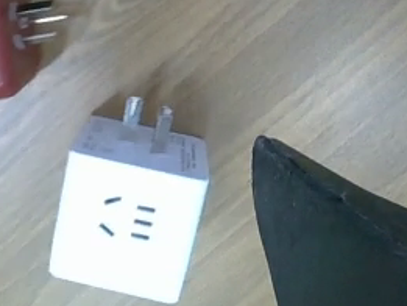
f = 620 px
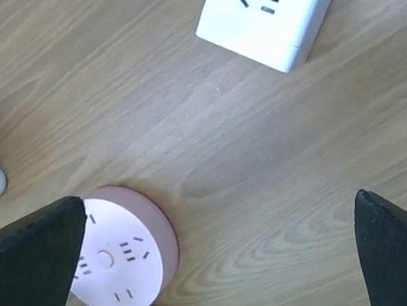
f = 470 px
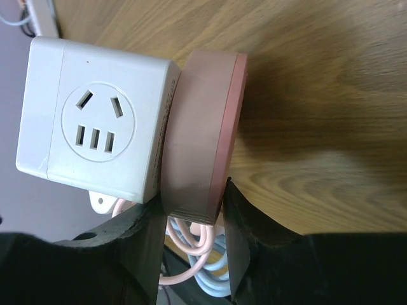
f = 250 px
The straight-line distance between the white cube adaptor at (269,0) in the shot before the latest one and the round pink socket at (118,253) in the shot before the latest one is 9 in.
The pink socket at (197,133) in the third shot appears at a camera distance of 4 in.
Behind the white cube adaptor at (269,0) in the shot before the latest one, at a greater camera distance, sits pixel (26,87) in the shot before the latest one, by 6 in.
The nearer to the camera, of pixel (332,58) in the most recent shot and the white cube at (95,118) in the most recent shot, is the white cube at (95,118) in the most recent shot.
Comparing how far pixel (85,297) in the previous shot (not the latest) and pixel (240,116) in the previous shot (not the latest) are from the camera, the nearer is pixel (240,116) in the previous shot (not the latest).
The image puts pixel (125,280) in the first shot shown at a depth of 11 in.
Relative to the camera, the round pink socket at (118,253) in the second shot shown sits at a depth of 14 in.
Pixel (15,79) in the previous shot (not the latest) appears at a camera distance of 15 in.
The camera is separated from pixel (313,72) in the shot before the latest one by 12 in.
